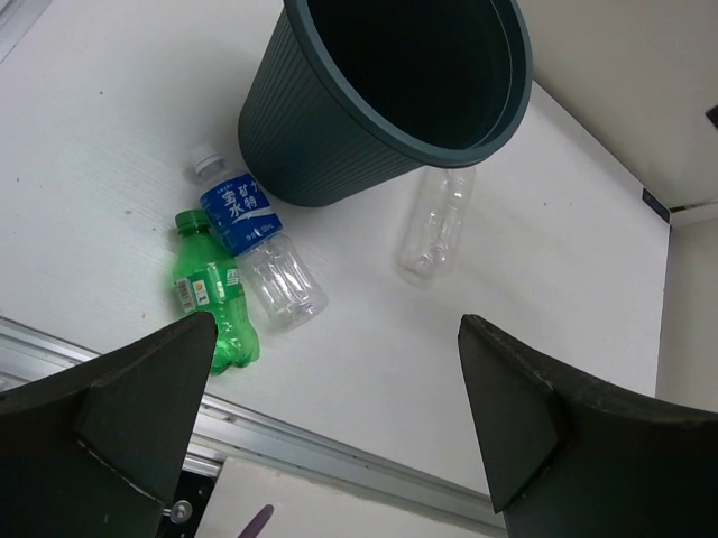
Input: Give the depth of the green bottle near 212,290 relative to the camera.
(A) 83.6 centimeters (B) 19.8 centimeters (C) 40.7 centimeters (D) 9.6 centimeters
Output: C
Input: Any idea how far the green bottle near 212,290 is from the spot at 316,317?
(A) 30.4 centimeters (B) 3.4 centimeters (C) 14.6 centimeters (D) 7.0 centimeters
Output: C
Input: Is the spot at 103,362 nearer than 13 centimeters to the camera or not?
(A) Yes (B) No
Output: A
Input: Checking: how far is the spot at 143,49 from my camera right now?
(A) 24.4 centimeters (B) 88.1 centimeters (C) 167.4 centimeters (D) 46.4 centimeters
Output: D
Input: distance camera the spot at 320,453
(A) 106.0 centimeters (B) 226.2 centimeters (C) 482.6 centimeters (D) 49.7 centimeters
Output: D
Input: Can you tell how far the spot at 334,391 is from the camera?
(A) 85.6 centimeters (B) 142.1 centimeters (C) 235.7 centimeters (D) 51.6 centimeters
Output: D
